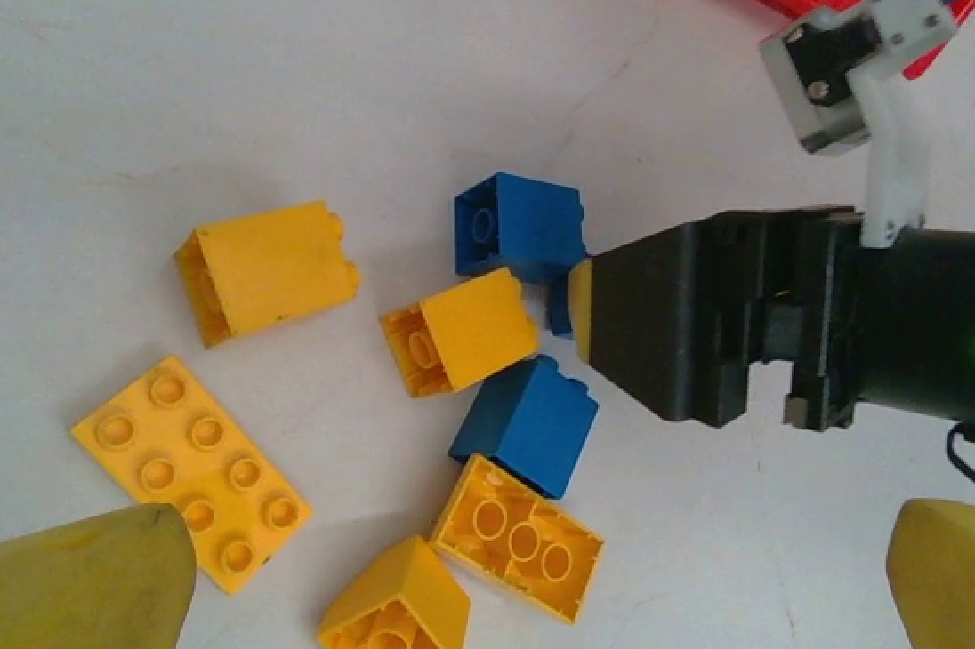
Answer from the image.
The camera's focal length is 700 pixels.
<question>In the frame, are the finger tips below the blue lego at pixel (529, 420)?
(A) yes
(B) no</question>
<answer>A</answer>
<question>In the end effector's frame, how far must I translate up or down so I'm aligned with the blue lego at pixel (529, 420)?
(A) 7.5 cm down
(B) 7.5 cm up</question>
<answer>A</answer>
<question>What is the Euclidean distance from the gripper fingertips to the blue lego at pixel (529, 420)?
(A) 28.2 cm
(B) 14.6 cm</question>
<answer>B</answer>
